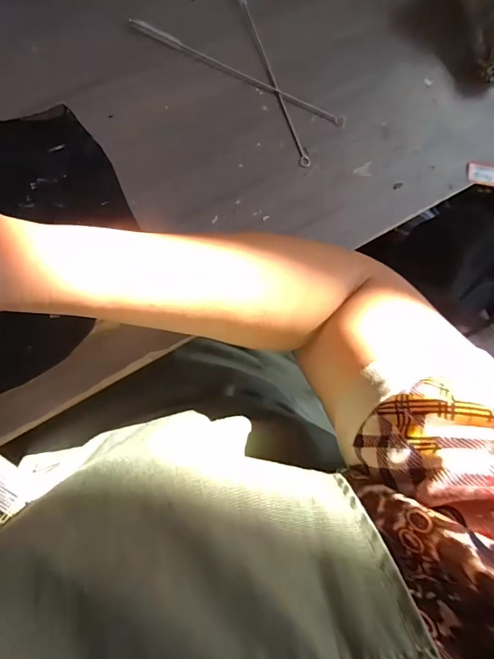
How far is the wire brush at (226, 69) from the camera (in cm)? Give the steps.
Edge pixels: (128, 21), (343, 124)
Physical span across the view ≈ 24.0 cm
Apparent span = √((343 - 128)² + (124 - 21)²) = 238 px
Focal length ≈ 380 px
Depth = focal length · physical span / apparent span = 380 · 24.0 / 238 = 38.3 cm
